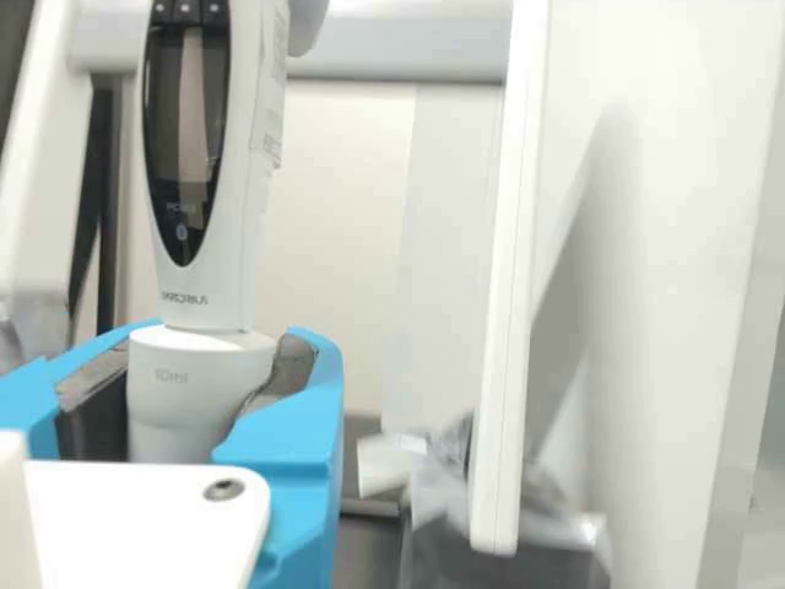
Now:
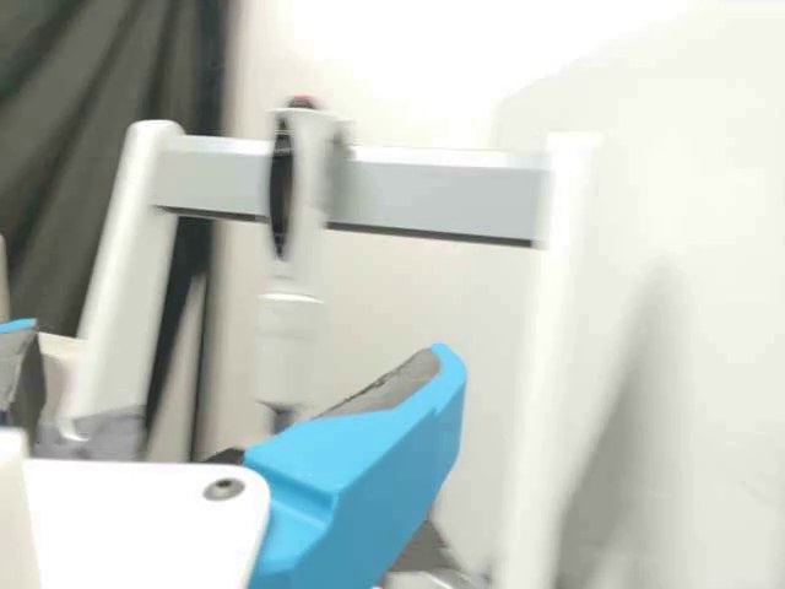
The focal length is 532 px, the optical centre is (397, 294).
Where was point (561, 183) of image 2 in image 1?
[526, 21]
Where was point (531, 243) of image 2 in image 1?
[501, 83]
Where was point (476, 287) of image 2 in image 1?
[416, 203]
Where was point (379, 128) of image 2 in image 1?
hidden
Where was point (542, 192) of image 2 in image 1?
[508, 31]
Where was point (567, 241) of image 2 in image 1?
[536, 75]
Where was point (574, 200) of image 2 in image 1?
[540, 36]
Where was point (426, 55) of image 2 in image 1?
[338, 5]
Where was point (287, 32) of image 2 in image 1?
out of view
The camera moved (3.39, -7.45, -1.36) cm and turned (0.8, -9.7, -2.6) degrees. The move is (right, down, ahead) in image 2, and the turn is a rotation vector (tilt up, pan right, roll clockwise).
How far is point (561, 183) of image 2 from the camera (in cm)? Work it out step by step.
Same point in image 1: (526, 21)
Lens distortion: small
With the camera's turn undone = (526, 21) rotated by (-0.8, 9.7, 2.6) degrees = (638, 23)
Disparity in y = 23 - 183 = -160 px
Pixels from centre = 23 - 294 = -271 px
Depth = (focal length * move down - pixels from centre * move ahead) / disparity = (532 * (-7.45) - (-271) * (-1.36)) / (-160) = (-3963.4 - 368.56) / (-160) = -4331.96 / (-160) = 27.1 cm
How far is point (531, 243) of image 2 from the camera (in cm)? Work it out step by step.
Same point in image 1: (501, 83)
Lens distortion: small
With the camera's turn undone = (501, 83) rotated by (-0.8, 9.7, 2.6) degrees = (608, 88)
Disparity in y = 88 - 243 = -155 px
Pixels from centre = 88 - 294 = -206 px
Depth = (focal length * move down - pixels from centre * move ahead) / disparity = (532 * (-7.45) - (-206) * (-1.36)) / (-155) = (-3963.4 - 280.16) / (-155) = -4243.56 / (-155) = 27.4 cm
